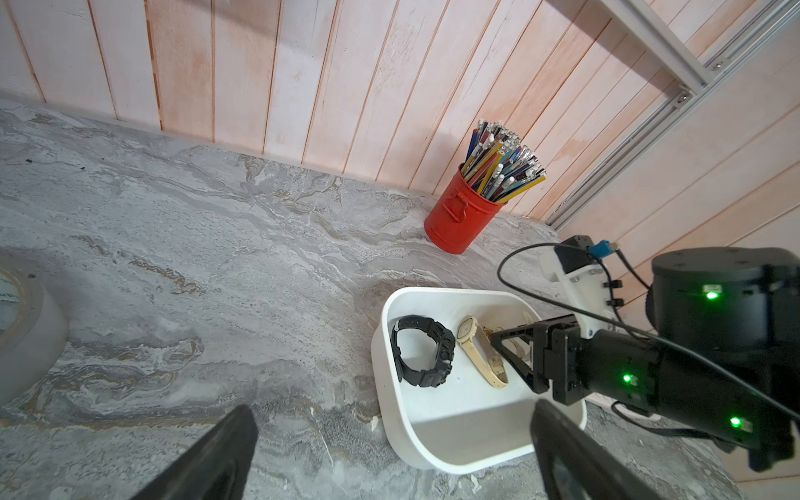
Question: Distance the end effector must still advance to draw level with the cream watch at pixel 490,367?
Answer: about 201 mm

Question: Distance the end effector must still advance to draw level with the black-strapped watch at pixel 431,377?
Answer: about 143 mm

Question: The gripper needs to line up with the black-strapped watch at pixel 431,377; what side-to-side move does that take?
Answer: 40 mm right

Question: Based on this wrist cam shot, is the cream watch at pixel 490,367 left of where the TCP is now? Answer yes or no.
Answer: no

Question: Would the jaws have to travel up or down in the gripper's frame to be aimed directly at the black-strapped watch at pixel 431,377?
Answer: down

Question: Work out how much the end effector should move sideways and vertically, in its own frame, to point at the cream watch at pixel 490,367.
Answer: 126 mm right, 198 mm down

